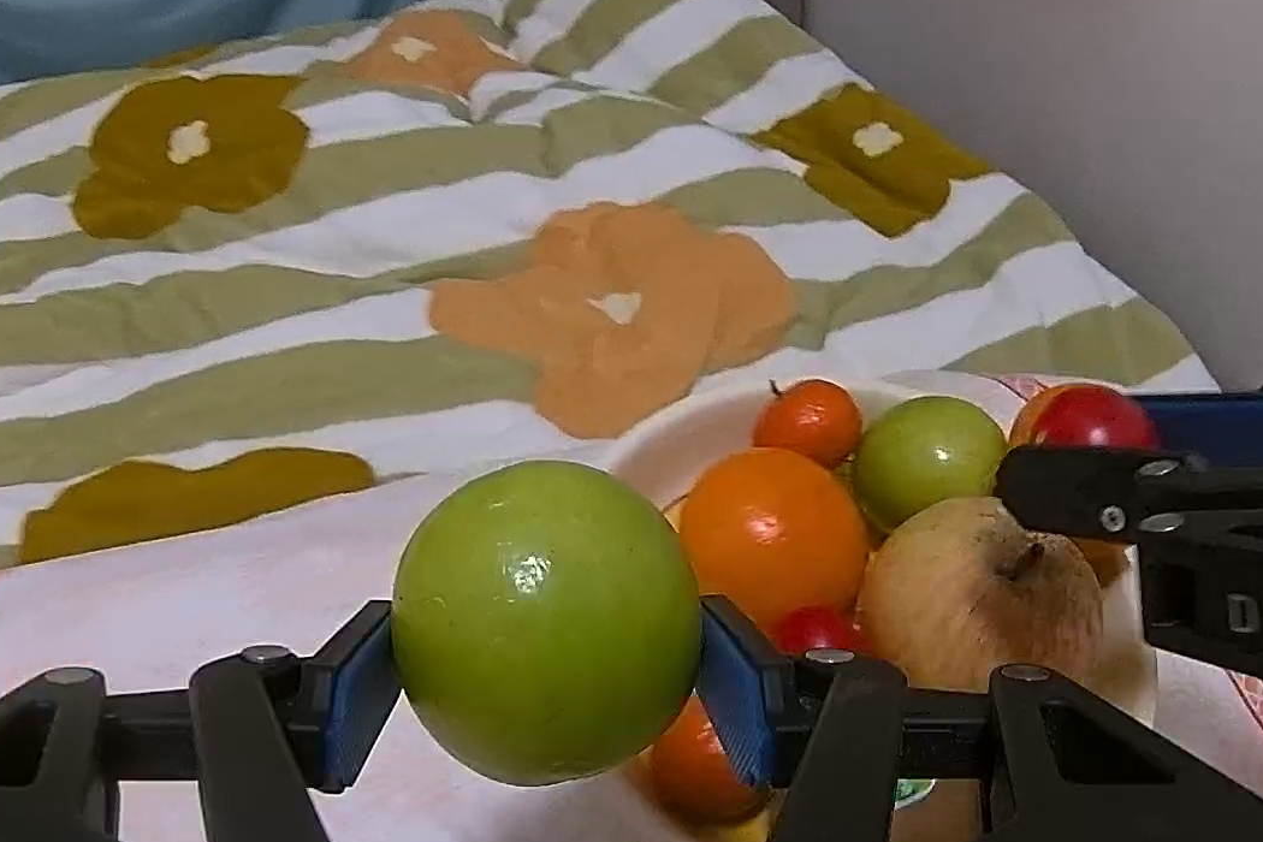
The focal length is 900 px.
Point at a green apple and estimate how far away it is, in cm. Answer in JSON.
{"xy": [547, 598], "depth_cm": 12.3}
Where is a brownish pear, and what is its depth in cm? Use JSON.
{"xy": [961, 598], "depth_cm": 21.6}
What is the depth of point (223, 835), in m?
0.067
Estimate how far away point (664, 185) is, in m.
0.776
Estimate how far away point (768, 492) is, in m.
0.259
